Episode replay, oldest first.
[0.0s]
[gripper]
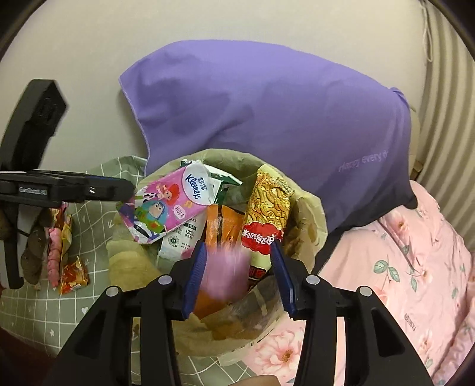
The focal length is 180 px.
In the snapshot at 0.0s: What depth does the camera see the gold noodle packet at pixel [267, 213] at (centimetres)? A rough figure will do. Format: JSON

{"value_cm": 15}

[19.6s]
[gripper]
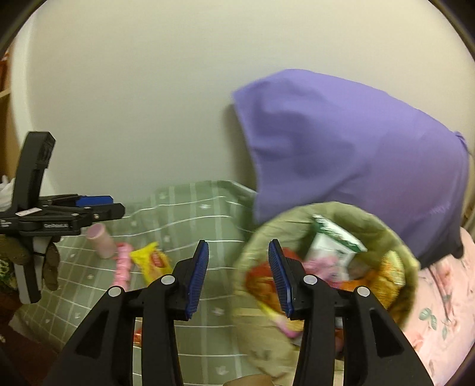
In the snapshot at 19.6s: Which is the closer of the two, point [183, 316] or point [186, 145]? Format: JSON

{"value": "point [183, 316]"}

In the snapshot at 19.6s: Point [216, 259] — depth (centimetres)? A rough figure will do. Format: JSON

{"value_cm": 29}

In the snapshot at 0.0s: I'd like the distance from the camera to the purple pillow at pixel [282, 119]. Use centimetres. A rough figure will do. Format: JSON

{"value_cm": 29}

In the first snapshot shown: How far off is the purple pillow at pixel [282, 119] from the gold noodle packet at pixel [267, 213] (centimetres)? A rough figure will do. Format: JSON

{"value_cm": 21}

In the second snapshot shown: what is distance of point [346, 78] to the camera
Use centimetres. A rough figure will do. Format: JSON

{"value_cm": 27}

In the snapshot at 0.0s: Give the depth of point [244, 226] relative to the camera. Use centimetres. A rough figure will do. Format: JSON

{"value_cm": 16}

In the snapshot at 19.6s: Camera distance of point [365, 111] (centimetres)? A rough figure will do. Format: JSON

{"value_cm": 23}

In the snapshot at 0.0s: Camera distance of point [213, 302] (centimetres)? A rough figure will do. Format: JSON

{"value_cm": 13}

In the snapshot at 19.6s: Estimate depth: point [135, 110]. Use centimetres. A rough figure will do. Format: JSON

{"value_cm": 29}

